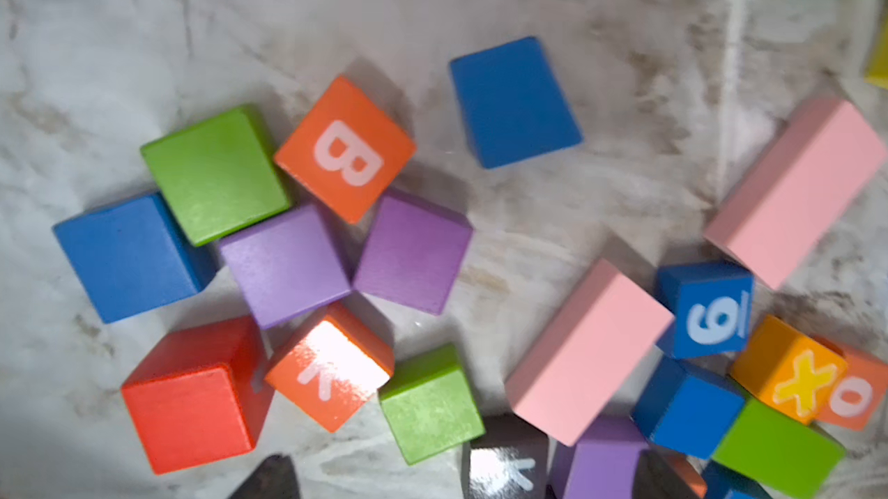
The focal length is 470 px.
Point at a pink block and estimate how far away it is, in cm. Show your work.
Location: (796, 192)
Edge pixels: (760, 157), (837, 218)
Size in pixels = √((837 - 760)² + (218 - 157)²) = 98 px
Actual size ≈ 3.4 cm
Depth = focal length × actual size / size in pixels = 470 × 3.4 / 98 = 16.3 cm
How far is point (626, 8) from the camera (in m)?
0.151
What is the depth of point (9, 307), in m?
0.142
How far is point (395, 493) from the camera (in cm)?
18.3
